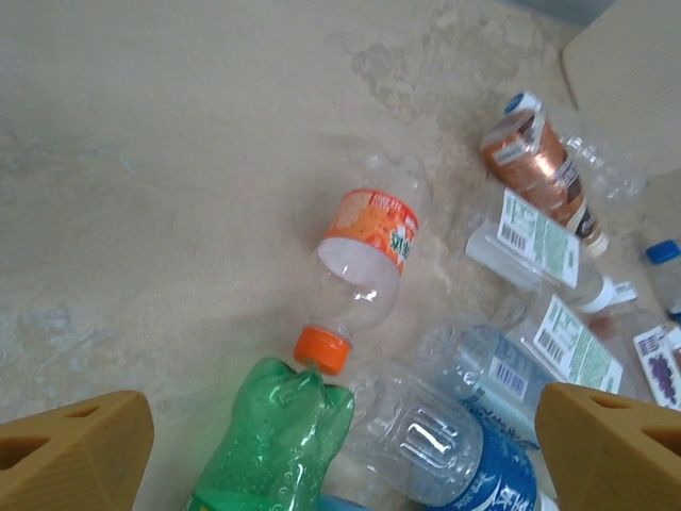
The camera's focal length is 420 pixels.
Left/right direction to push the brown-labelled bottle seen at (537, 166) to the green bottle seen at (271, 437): left.
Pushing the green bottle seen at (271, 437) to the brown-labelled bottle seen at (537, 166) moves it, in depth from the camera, farther
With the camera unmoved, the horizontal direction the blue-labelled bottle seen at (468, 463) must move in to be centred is left.
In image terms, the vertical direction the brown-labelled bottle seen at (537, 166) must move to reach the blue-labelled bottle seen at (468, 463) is down.
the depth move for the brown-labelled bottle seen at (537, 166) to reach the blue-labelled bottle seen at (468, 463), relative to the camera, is closer
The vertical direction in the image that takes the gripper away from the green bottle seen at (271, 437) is up.
